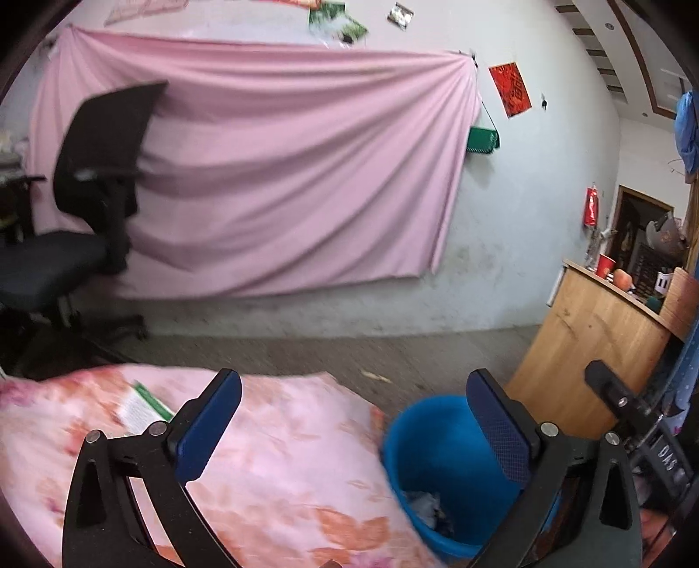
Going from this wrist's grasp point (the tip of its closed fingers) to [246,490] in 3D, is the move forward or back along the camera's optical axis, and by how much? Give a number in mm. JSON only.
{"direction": "forward", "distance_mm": 34}

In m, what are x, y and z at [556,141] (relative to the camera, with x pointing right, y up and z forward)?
(1.487, 1.100, 1.256)

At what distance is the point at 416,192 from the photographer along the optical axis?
100.7 centimetres

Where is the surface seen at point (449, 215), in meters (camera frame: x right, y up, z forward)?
(0.442, 0.354, 1.105)

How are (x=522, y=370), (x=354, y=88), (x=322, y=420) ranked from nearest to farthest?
1. (x=322, y=420)
2. (x=522, y=370)
3. (x=354, y=88)

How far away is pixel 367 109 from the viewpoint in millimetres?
810

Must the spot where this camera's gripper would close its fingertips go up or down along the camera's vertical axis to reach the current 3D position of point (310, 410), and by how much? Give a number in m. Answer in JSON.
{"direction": "down", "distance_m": 0.089}

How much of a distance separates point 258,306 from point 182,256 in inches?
15.15

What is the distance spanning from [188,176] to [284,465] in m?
0.863

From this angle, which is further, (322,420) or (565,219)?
(565,219)

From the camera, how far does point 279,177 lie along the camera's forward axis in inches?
32.53

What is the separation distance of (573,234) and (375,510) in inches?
105.71

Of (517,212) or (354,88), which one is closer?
(354,88)

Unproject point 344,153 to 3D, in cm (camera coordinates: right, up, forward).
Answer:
(-2.3, 50.9, 87.5)

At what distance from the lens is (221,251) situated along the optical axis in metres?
0.851

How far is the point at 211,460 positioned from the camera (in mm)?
181

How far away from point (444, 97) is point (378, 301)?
39.42 inches

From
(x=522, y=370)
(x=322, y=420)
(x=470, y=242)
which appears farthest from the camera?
(x=470, y=242)

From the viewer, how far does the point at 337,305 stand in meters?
1.210

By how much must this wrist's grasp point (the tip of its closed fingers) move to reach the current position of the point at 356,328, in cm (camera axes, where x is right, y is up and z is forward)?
(2.9, -13.0, 117.6)

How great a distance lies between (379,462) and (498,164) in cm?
150.4

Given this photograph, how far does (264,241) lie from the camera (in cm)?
90.2

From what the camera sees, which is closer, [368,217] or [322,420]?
[322,420]

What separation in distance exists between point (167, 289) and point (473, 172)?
1.453 meters

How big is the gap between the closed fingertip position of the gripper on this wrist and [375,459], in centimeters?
16.5

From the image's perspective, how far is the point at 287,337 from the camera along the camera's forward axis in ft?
3.890

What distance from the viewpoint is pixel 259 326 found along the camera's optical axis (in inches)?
43.72
